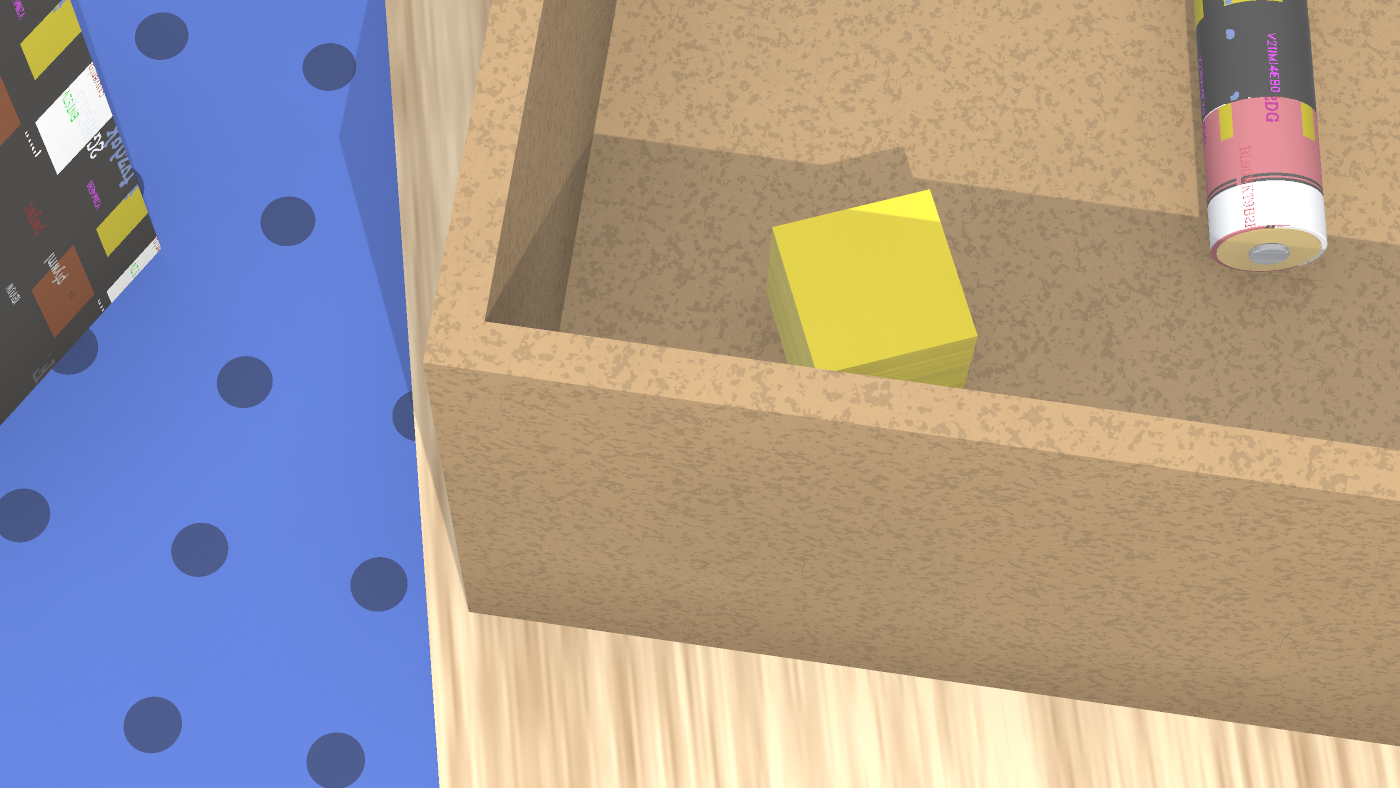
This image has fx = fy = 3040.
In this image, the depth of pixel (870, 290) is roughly 52.9 cm.
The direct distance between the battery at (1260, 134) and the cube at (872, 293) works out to 8.0 cm.
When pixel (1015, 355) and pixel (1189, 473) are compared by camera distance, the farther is pixel (1015, 355).
